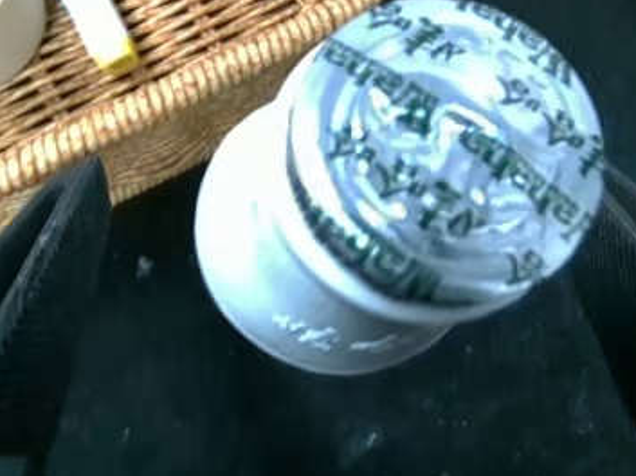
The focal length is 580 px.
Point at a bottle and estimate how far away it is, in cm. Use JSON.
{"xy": [400, 195], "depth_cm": 6.4}
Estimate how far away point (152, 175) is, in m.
0.183
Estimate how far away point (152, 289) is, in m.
0.185
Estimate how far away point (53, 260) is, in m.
0.089
